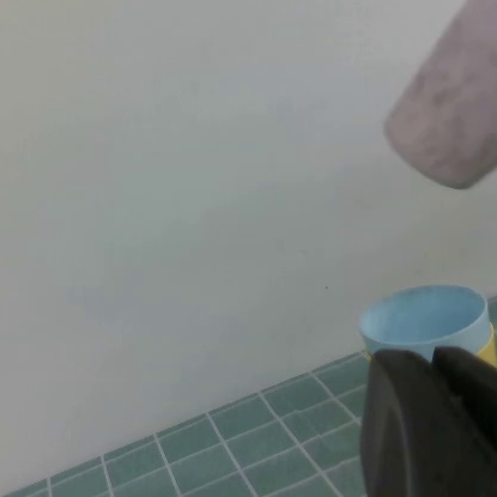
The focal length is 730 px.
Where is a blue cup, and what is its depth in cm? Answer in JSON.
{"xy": [423, 319], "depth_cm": 50.3}
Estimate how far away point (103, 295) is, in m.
0.620
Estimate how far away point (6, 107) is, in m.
0.568
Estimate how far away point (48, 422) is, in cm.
63.9
